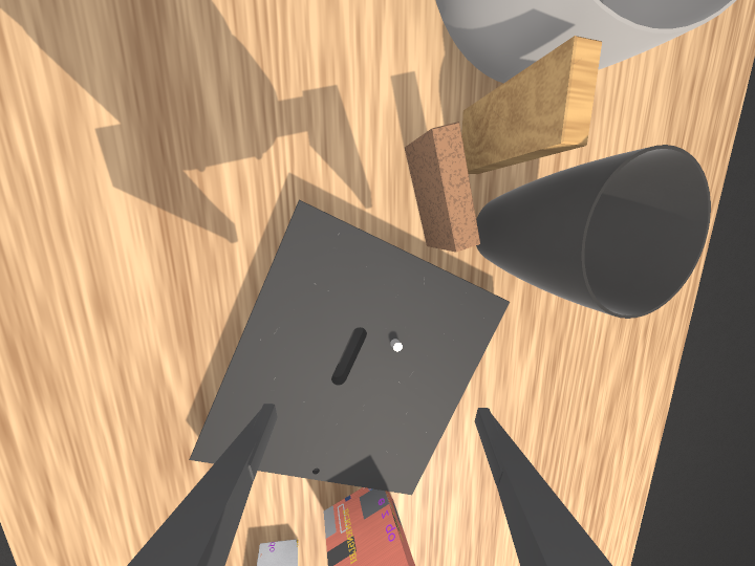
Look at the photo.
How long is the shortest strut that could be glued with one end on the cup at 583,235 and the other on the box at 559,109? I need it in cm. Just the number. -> 1.1
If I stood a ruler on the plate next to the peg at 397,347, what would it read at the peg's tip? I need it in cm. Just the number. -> 0.7
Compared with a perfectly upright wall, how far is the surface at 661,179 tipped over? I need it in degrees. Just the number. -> 3
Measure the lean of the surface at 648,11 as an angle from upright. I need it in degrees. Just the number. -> 10
